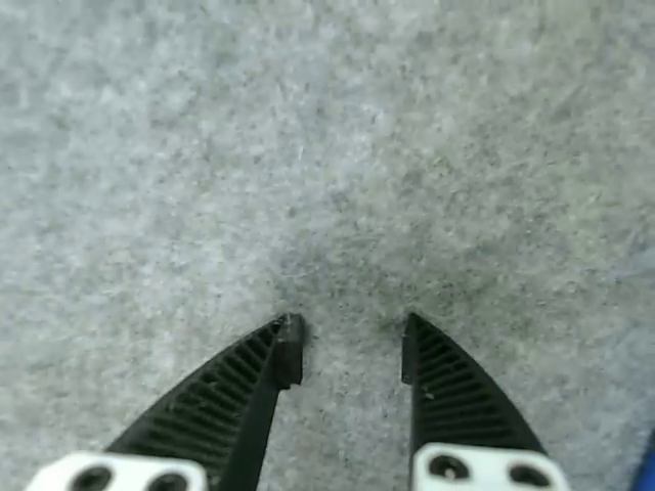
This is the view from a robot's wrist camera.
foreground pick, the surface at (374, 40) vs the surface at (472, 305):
surface at (374, 40)
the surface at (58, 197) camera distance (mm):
107
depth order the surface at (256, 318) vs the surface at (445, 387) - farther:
surface at (256, 318)
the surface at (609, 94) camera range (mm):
104
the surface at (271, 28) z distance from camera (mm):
96
